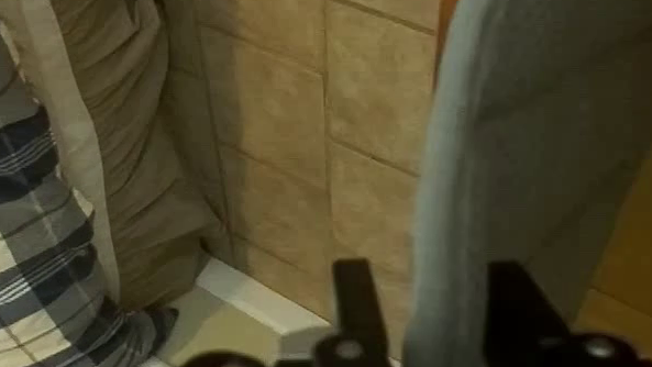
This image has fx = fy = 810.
| pixel column 379, row 102 compared to pixel column 156, row 274, nearer | pixel column 379, row 102 |
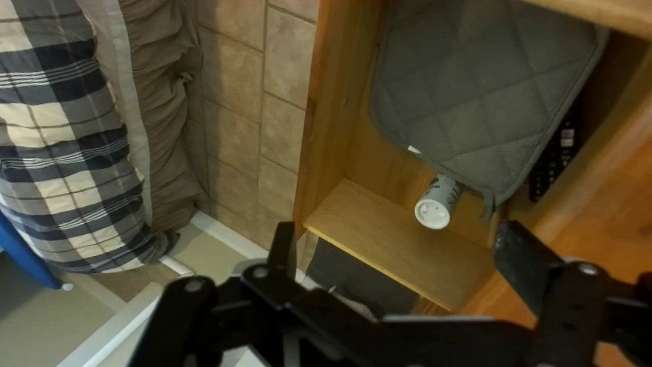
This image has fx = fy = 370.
| pixel column 397, row 343 compared to the dark remote at column 555, row 158, nearer | pixel column 397, row 343 |
